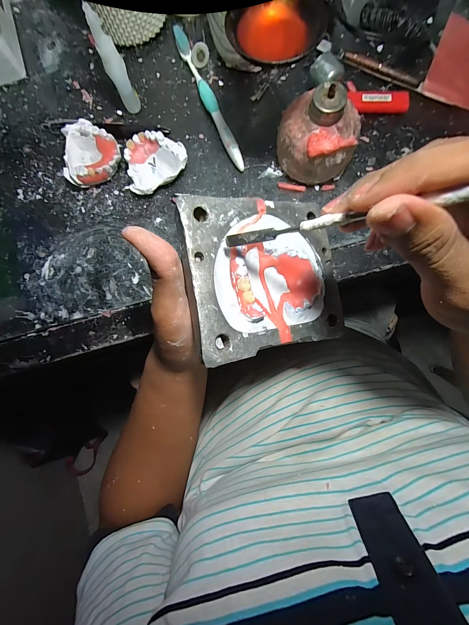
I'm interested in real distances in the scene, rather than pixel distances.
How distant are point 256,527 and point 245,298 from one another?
0.164 meters

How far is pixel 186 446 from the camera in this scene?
0.296m

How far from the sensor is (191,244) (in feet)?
0.584

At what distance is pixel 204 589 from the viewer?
17.4 cm

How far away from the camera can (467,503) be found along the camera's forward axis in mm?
169

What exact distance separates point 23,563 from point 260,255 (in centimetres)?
109.2

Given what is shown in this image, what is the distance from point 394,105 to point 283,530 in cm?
40.7

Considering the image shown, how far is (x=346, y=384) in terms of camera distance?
270 mm

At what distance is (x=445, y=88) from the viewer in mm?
280

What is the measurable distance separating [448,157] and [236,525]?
247 millimetres

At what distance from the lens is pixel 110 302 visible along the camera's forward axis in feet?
0.921

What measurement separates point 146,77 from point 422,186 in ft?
1.150

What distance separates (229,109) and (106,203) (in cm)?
17.4

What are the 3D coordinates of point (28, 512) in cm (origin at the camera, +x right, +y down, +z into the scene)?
(-60.6, 58.8, 78.6)

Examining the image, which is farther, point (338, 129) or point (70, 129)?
point (70, 129)

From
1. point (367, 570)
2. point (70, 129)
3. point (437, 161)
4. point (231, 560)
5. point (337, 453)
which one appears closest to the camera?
point (437, 161)

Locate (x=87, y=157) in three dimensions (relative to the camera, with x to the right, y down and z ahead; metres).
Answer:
(-0.160, -0.168, 0.291)

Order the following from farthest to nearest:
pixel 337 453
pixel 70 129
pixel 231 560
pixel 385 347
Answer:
1. pixel 385 347
2. pixel 70 129
3. pixel 337 453
4. pixel 231 560

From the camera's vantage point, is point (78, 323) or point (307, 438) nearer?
point (307, 438)

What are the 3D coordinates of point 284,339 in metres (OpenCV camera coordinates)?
(0.037, 0.020, 0.199)

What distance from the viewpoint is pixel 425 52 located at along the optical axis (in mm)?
300

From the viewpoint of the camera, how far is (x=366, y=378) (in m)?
0.279
